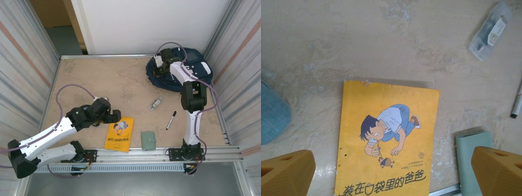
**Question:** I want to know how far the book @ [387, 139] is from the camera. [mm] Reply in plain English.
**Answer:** Roughly 228 mm.

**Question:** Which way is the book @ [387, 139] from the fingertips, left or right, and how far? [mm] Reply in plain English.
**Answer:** 7 mm left to line up with the book @ [387, 139].

